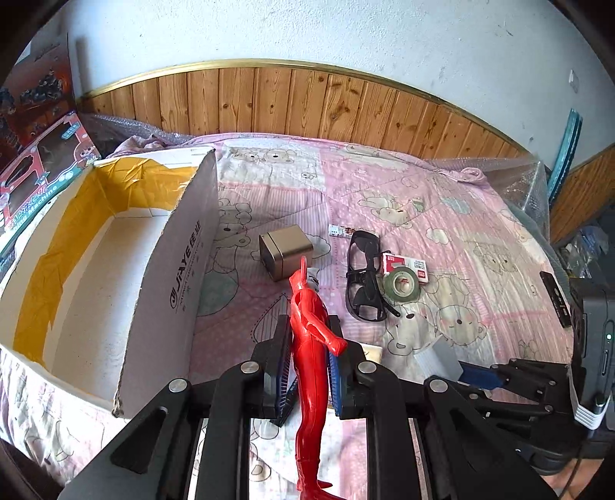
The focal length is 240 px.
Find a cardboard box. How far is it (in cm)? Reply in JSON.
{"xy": [131, 330], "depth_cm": 10.5}
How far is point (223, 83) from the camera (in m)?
0.446
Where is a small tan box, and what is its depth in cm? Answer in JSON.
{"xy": [283, 247], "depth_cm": 27.1}
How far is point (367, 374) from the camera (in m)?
0.076
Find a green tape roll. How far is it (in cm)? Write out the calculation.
Location: (402, 287)
Opposite edges: (396, 266), (405, 302)
Size in pixels = √((405 - 396)² + (302 - 266)²) = 37 px
True size ≈ 4.9 cm
Distance = focal length · true size / size in pixels = 240 · 4.9 / 37 = 31.8 cm
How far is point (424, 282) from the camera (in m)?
0.310
